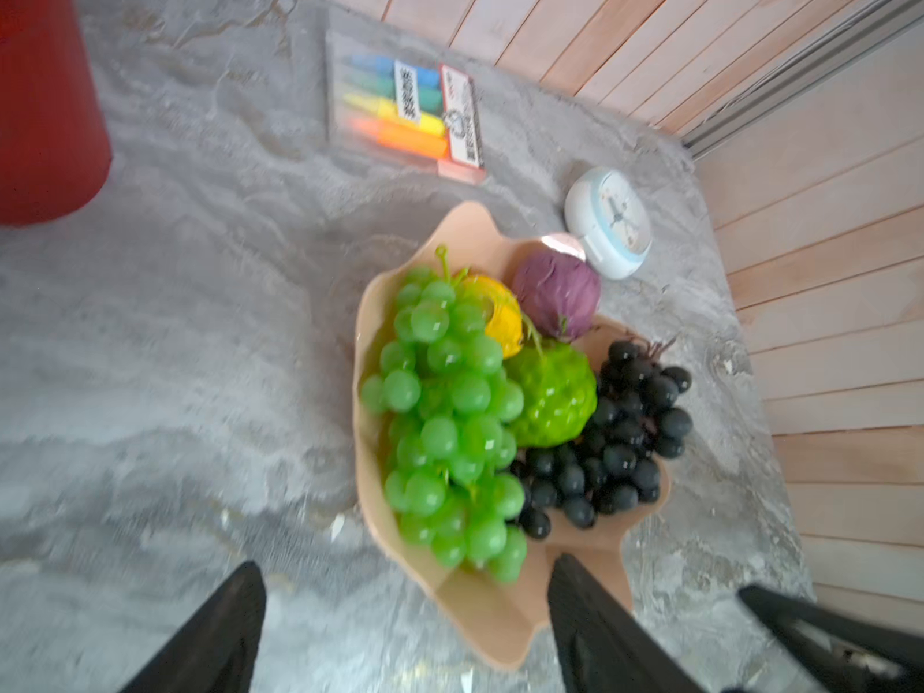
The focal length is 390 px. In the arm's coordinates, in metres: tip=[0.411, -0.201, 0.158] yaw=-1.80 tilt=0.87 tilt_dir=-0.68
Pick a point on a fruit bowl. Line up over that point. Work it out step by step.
Fruit bowl: at (500, 614)
Going straight down, the gripper lands at: (282, 527)
Offset right in the picture ≈ 0.113 m
Offset up in the picture ≈ -0.044 m
Picture right, in the arm's axes = (cos(yaw), sin(yaw)) = (cos(-1.80), sin(-1.80)) = (-0.227, -0.974)
Picture up, in the arm's axes = (-sin(yaw), cos(yaw)) = (0.974, -0.227)
Move = offset right × picture right + offset up × picture up = 0.113 × (-0.227, -0.974) + (-0.044) × (0.974, -0.227) = (-0.069, -0.100) m
Goal = tip + move = (0.411, -0.201) + (-0.069, -0.100) = (0.342, -0.301) m
Distance to move = √((-0.069)² + (-0.100)²) = 0.121 m
Lined up to begin with (within 0.02 m)? 0.121 ≥ 0.02, so no
